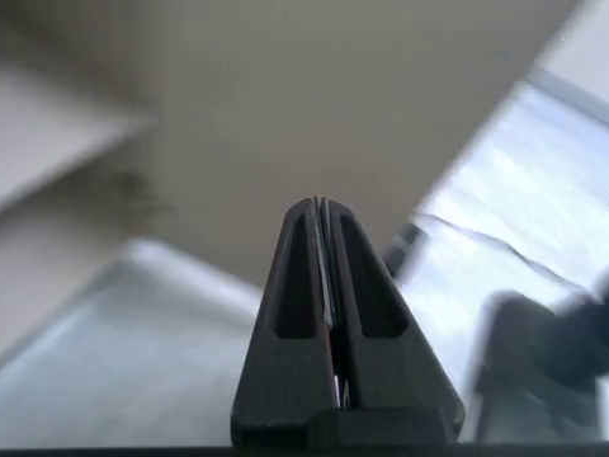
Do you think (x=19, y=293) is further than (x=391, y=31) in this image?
Yes

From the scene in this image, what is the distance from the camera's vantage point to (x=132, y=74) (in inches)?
20.73

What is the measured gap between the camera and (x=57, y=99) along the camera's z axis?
52.8 cm

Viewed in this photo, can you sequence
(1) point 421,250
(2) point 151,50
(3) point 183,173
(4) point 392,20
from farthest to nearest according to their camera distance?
(1) point 421,250
(3) point 183,173
(2) point 151,50
(4) point 392,20

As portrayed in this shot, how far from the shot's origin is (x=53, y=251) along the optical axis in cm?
68.2

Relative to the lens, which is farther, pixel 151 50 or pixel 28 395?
pixel 28 395

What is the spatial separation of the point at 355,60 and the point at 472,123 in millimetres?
132

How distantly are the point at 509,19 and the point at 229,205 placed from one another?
0.417 metres

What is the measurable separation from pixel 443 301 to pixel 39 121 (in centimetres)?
92.8

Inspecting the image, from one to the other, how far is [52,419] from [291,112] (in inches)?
24.76

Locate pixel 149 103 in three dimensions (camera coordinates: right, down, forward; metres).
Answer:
(-0.208, -0.166, 0.544)

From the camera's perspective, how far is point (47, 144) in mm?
481

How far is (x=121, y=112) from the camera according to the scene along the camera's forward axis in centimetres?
55.3

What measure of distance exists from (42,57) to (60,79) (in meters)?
0.051

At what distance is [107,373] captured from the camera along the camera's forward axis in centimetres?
72.7

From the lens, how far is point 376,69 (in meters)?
0.410

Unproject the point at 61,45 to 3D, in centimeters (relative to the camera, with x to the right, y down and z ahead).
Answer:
(-33.0, -24.9, 54.7)

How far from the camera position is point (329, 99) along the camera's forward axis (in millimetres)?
450

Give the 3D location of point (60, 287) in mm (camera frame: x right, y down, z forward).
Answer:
(-402, 97, 660)

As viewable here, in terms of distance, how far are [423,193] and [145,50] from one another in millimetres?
375

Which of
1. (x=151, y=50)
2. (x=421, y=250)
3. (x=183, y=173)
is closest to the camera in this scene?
(x=151, y=50)

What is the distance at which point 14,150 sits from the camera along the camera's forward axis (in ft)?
1.504

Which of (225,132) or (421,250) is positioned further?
(421,250)
